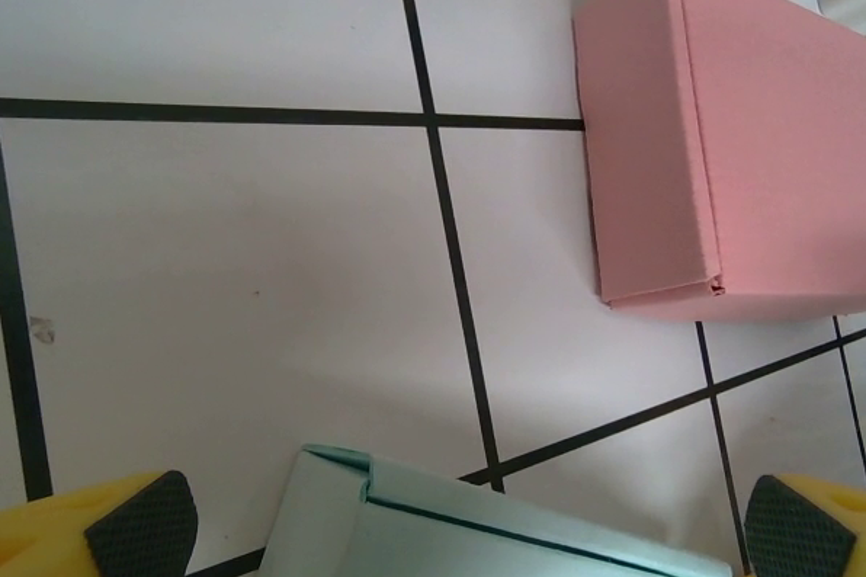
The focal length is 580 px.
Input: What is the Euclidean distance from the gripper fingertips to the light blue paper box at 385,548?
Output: approximately 2 centimeters
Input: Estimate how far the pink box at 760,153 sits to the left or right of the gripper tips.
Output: right by 9 centimeters
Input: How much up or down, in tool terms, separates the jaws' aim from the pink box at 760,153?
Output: up by 3 centimeters
